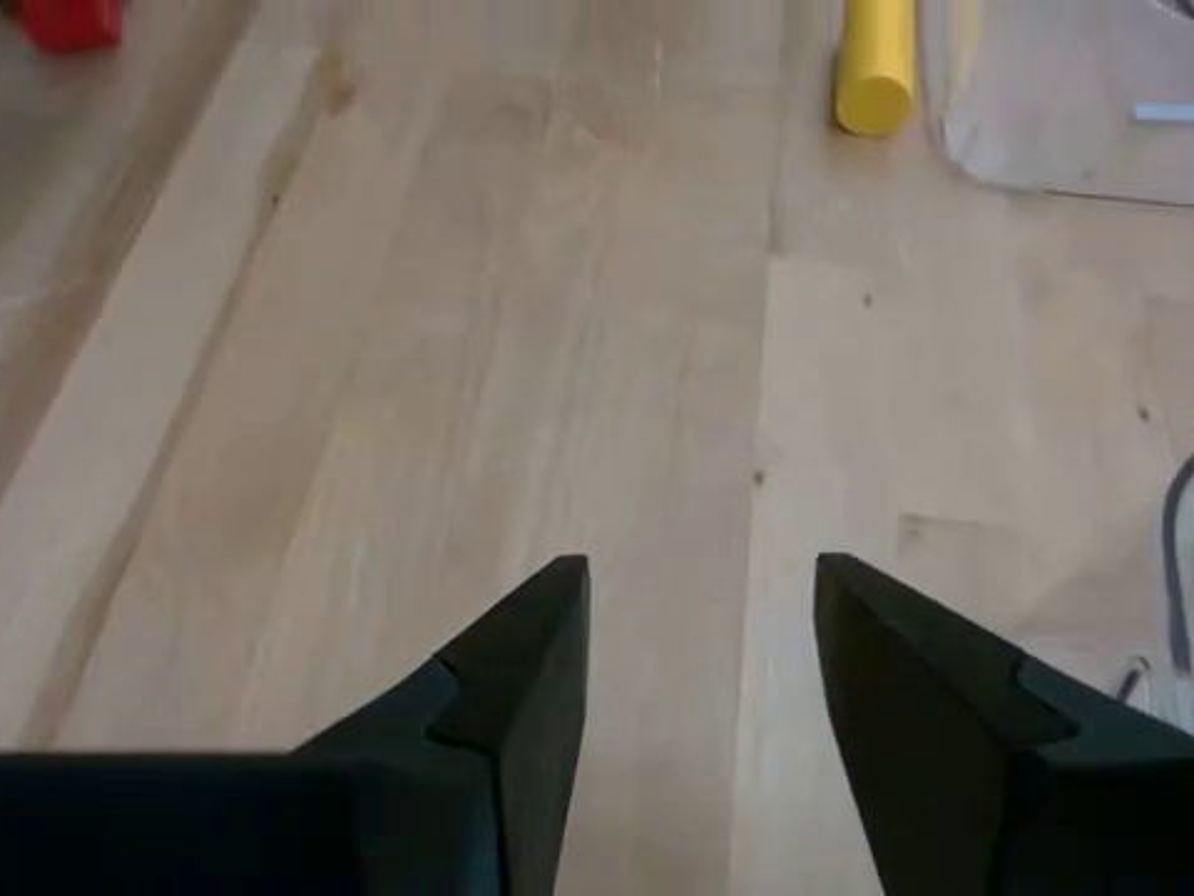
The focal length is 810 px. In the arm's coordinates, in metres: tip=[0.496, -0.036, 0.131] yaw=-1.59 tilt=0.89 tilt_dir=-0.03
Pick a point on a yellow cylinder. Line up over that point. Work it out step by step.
Yellow cylinder: at (876, 63)
Spot straight below the gripper: (659, 762)
Offset right in the picture ≈ 0.088 m
Offset up in the picture ≈ 0.253 m
Picture right, in the arm's axes = (cos(yaw), sin(yaw)) = (cos(-1.59), sin(-1.59)) = (-0.019, -1.000)
Picture up, in the arm's axes = (-sin(yaw), cos(yaw)) = (1.000, -0.019)
Move = offset right × picture right + offset up × picture up = 0.088 × (-0.019, -1.000) + 0.253 × (1.000, -0.019) = (0.251, -0.093) m
Target = tip + move = (0.496, -0.036) + (0.251, -0.093) = (0.747, -0.129) m
Length of the move = √(0.251² + (-0.093)²) = 0.268 m
Lined up to begin with (within 0.02 m)? 0.268 ≥ 0.02, so no
